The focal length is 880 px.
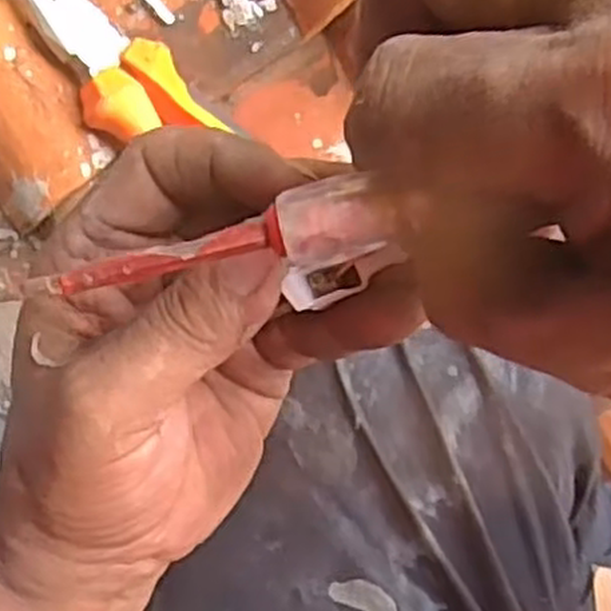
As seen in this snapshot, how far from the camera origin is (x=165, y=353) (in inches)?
8.64

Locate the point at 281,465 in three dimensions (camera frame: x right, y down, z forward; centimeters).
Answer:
(-1.0, 6.2, 34.2)

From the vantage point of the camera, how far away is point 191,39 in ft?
1.448

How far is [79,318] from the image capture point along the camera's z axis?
0.245 metres

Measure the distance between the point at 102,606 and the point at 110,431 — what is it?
0.080 meters

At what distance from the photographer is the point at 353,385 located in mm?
342

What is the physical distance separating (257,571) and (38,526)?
0.122 meters

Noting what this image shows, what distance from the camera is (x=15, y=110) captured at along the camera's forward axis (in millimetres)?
408

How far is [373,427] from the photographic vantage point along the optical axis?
340 millimetres

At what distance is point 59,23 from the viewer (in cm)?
40.4

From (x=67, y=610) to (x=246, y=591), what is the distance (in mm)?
98

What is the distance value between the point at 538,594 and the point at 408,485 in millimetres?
69

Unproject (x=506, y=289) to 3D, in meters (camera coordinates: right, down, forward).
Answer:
(0.039, -0.003, 0.182)

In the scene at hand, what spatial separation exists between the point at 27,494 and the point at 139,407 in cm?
4.6

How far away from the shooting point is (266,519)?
13.46 inches

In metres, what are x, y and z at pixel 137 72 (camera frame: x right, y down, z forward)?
(-0.081, -0.111, 0.413)

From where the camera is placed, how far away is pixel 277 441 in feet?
1.130
